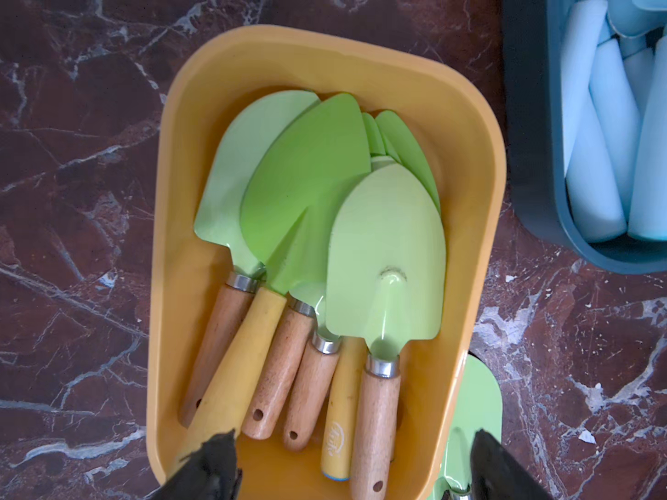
<question>In the eye-in-hand camera, how far vertically is the yellow box seen at 206,63 from the gripper's approach line, in inches?</question>
<answer>4 up</answer>
<question>Which direction, left or right, aligns the end effector with the yellow box seen at 206,63?</question>
<answer>left</answer>
